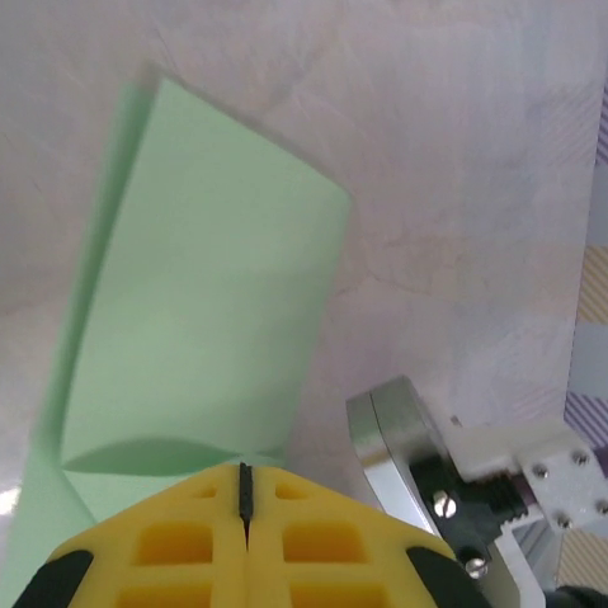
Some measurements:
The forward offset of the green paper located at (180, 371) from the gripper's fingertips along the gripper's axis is 6.4cm.
